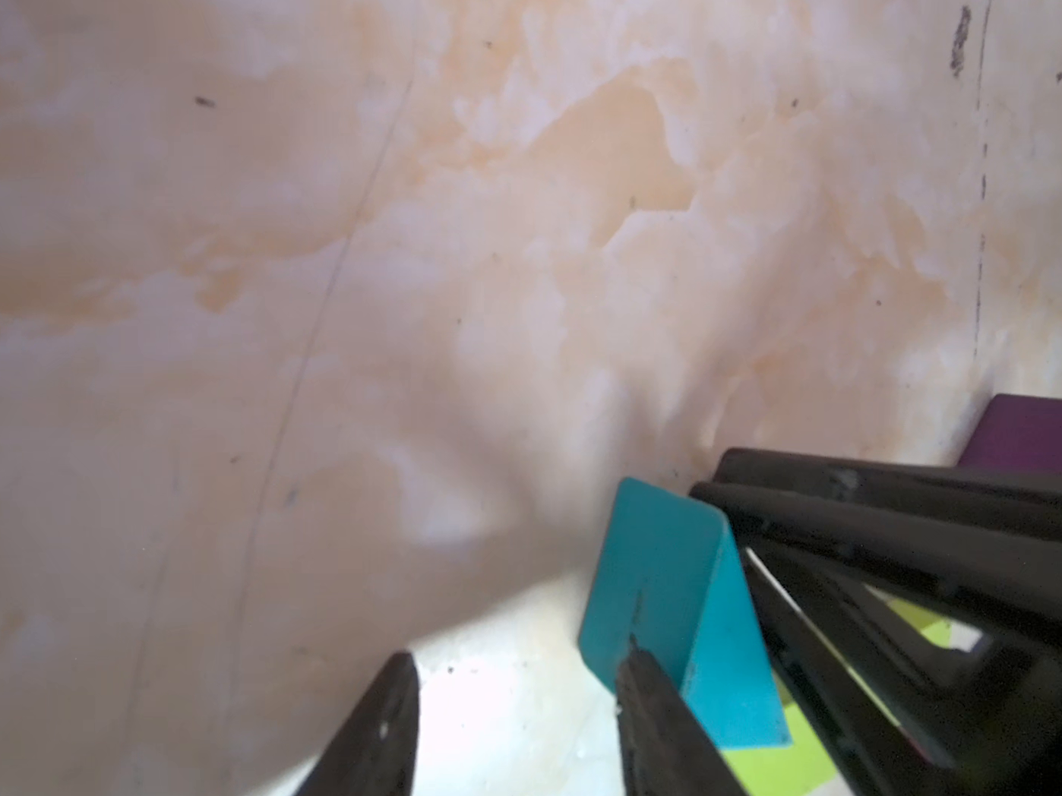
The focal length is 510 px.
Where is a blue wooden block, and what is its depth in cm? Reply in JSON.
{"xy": [668, 595], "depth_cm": 9.9}
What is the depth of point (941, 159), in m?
0.167
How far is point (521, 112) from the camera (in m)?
0.097
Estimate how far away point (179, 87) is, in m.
0.072
